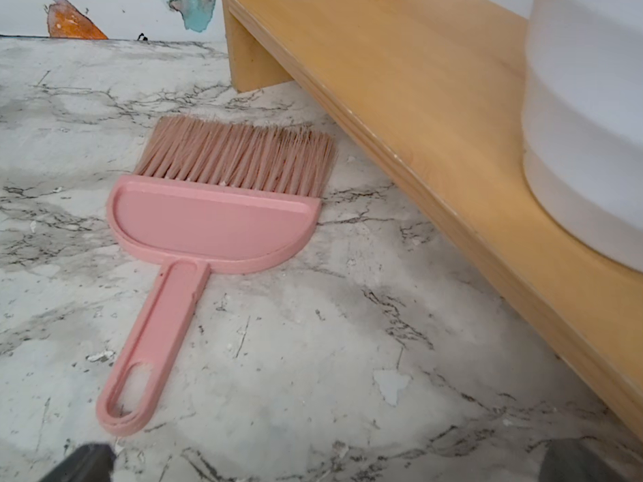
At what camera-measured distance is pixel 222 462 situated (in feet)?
0.583

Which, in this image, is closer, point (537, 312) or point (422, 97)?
point (537, 312)

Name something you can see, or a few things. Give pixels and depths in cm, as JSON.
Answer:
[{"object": "pink hand brush", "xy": [220, 217], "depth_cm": 25.6}]

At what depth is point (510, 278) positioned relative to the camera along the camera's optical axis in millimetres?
146

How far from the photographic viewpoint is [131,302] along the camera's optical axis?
22.4 cm

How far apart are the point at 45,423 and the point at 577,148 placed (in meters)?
0.212

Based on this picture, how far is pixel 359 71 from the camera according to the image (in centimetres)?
22.8

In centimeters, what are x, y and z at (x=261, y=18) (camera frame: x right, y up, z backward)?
(-3.6, 12.6, -27.0)

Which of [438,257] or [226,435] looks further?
[438,257]

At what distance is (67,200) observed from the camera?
0.270m

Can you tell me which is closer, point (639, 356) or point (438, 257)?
point (639, 356)

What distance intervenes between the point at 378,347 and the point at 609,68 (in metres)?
0.139

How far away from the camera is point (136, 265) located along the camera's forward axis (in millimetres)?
239

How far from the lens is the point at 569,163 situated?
0.137 metres

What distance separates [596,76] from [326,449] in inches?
5.85

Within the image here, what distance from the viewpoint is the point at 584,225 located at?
145mm

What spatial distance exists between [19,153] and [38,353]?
6.13 inches

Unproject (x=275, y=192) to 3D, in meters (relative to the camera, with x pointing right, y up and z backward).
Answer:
(-0.027, 0.027, -0.265)
